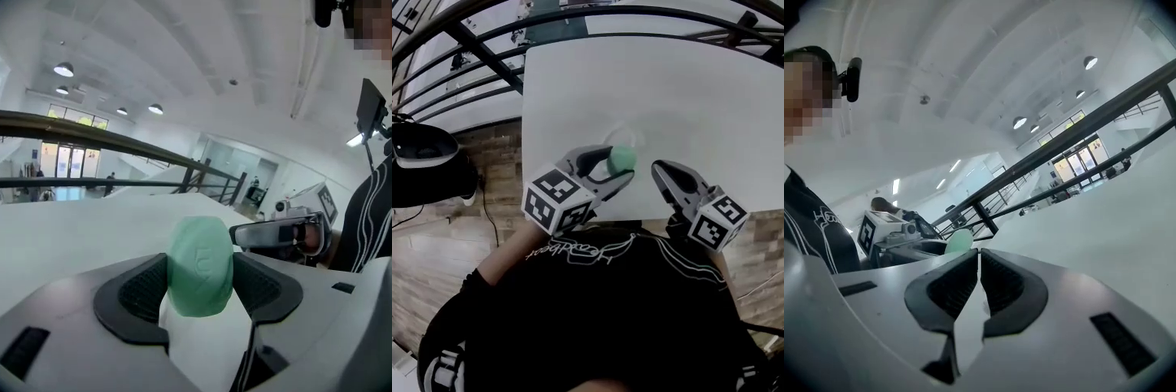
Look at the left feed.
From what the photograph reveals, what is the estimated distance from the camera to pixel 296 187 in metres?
2.993

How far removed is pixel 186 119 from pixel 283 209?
5.510 meters

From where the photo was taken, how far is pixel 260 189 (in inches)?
221.55

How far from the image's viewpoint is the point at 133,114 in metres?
5.807

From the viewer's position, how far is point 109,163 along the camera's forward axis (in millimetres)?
6109

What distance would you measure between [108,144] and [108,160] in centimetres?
755.1

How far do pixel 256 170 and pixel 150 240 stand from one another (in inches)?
239.17

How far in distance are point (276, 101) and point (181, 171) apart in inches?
140.78

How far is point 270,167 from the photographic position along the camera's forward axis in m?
5.170

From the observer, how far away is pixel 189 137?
4.702 m

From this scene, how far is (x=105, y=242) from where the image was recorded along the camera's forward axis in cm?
26.6

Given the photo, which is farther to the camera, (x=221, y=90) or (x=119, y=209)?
(x=221, y=90)

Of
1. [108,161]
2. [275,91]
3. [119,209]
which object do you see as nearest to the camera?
[119,209]

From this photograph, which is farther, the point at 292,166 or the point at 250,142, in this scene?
the point at 250,142

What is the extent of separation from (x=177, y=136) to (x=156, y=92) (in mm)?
2250

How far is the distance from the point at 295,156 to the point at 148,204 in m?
4.175

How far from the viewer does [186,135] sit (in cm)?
474.4

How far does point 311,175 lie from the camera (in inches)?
109.08

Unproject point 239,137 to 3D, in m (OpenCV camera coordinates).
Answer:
(1.461, -1.956, 3.759)

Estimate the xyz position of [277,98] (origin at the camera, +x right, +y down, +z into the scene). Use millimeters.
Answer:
(2359, -2830, 2563)

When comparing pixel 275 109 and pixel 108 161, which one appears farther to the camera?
pixel 108 161

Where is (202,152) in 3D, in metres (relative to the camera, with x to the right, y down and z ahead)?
(0.303, -2.170, 5.892)

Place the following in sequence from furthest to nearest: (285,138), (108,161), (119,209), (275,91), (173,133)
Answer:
(108,161) > (173,133) > (285,138) > (275,91) > (119,209)
